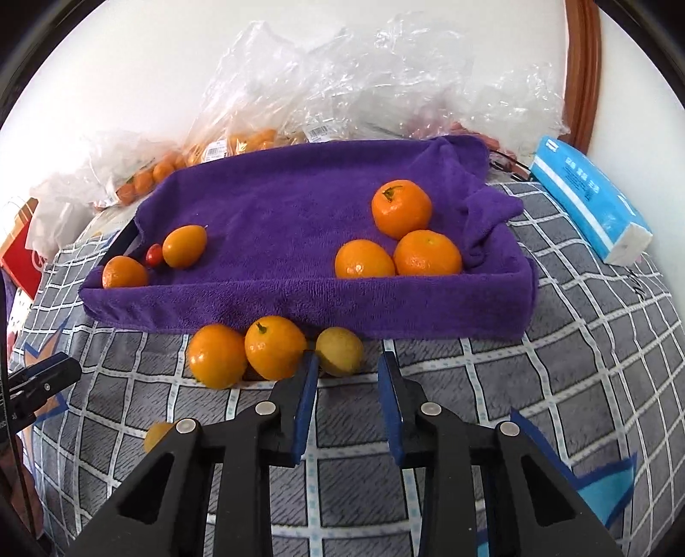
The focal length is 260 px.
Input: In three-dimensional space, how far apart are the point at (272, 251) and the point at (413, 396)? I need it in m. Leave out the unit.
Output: 0.144
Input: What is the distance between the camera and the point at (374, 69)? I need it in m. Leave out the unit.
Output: 0.216
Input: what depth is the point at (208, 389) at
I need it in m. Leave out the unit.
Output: 0.125
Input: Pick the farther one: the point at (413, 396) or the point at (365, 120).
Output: point at (365, 120)
